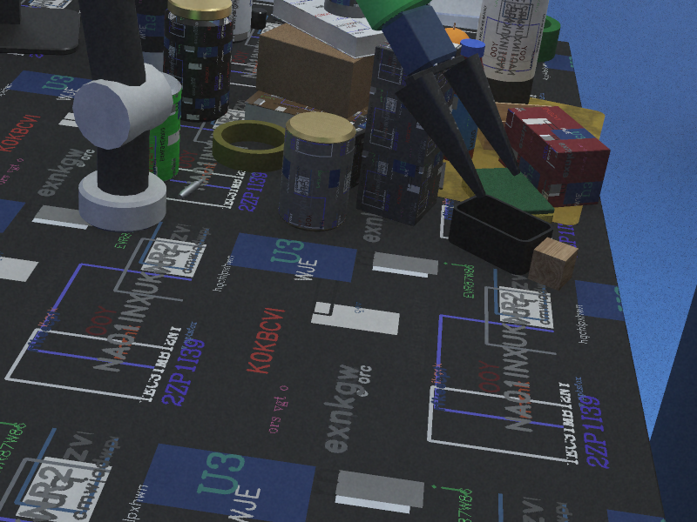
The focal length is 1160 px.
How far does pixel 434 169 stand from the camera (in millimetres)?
1279

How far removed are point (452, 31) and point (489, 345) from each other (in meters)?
0.737

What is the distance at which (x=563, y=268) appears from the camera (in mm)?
1174

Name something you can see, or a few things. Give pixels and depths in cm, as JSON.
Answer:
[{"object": "cube", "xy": [552, 264], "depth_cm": 117.8}, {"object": "cylinder", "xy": [258, 18], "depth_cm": 176.5}, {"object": "jar", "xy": [199, 56], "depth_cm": 140.3}]

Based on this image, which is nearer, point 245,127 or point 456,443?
point 456,443

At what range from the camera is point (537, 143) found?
4.432 ft

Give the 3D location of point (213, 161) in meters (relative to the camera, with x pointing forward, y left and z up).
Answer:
(1.362, 0.158, 0.117)

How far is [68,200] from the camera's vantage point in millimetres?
1242

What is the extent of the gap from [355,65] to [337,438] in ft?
1.923

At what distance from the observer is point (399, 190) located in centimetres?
126.2

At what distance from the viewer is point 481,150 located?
4.826ft

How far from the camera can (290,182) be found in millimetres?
1219

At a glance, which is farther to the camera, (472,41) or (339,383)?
(472,41)

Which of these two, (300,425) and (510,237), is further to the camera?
(510,237)

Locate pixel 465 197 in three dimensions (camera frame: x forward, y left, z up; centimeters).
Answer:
(134.8, -13.6, 7.3)

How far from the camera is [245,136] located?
1.415 m

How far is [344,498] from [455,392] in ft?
0.580

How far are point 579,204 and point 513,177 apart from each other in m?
0.085
